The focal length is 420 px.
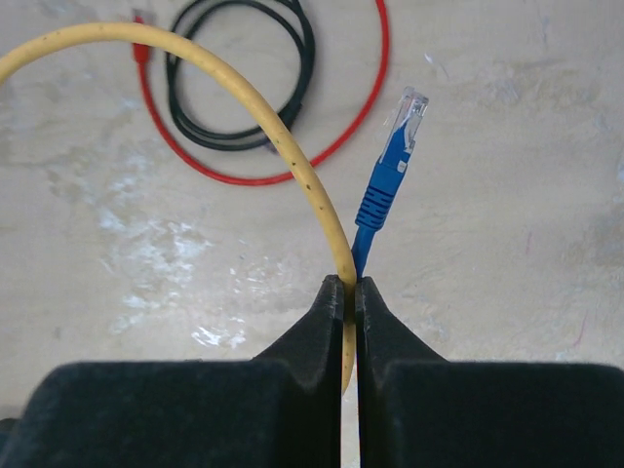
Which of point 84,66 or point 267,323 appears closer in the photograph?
point 267,323

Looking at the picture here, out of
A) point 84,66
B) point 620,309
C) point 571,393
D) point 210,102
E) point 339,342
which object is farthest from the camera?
point 84,66

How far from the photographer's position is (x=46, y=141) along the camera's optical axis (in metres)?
0.401

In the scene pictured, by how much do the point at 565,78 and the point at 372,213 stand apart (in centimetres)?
26.5

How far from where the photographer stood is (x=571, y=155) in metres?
0.296

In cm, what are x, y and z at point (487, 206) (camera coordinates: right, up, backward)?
(13.3, 2.1, -30.9)

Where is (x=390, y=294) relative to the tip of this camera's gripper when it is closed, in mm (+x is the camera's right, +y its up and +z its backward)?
(48, -19, -176)

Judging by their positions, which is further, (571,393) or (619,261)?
(619,261)

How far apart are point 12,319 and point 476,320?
0.400 meters

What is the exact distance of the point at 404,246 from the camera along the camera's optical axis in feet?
1.057

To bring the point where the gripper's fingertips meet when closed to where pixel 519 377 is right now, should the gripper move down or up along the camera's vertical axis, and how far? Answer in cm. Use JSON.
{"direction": "up", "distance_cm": 1.7}

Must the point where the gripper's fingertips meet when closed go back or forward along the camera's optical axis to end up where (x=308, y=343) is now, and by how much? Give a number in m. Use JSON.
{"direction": "back", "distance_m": 0.061}

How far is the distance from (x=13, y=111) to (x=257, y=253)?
266 millimetres

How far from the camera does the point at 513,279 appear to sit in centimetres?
30.2

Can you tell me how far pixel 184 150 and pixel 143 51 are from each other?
92 mm

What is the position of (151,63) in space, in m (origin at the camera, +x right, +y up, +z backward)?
(-0.136, 0.146, -0.379)

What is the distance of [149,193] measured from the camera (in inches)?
14.75

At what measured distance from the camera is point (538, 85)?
304 millimetres

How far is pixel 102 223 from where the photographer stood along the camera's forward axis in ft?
1.259

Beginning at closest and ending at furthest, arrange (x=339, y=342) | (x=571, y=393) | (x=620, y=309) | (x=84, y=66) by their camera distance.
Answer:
1. (x=571, y=393)
2. (x=339, y=342)
3. (x=620, y=309)
4. (x=84, y=66)

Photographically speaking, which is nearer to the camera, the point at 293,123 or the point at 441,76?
the point at 441,76

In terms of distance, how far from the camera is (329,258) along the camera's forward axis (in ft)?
1.101

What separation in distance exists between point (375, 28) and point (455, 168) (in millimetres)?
129

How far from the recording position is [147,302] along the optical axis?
37.0 centimetres

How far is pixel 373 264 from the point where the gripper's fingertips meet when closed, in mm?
183

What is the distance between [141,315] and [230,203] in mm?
122

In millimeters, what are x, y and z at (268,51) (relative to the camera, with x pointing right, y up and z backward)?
(-35, 151, -356)
